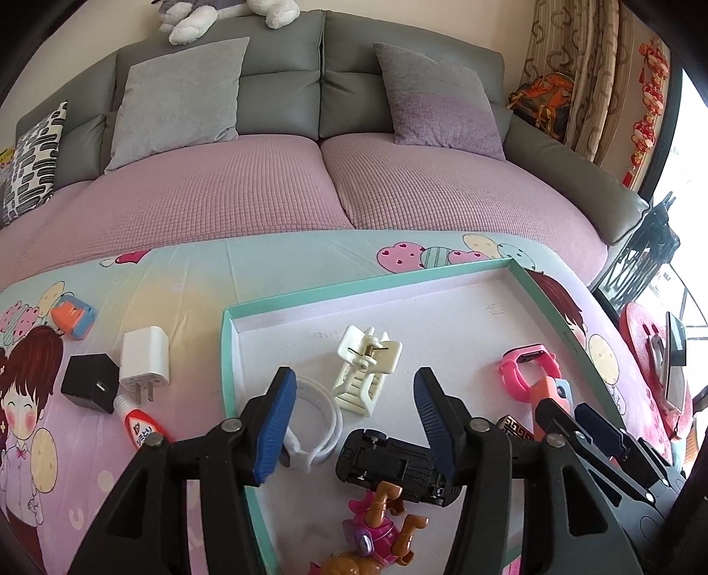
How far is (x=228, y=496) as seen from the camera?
0.048m

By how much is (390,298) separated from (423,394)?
14.2 cm

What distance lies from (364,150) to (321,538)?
2.243 feet

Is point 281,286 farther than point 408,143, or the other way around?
point 408,143

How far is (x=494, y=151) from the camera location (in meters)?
0.686

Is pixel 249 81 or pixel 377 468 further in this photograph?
pixel 249 81

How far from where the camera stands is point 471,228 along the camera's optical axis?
0.404 meters

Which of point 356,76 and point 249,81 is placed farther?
point 356,76

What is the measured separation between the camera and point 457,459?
0.214 ft

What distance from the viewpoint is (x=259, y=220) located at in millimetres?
342

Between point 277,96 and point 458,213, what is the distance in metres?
0.642

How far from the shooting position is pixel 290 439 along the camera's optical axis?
0.127 m

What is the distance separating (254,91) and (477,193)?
68.0 cm

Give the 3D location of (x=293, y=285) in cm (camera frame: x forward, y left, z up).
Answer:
(24.7, 5.4, 1.8)

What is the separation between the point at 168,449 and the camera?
6.2 cm

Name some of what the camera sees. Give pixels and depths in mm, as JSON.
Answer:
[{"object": "teal tray", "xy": [228, 354], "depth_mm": 167}]

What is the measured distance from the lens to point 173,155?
47.2 centimetres

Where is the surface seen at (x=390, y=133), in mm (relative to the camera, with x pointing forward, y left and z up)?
(711, -116, 526)
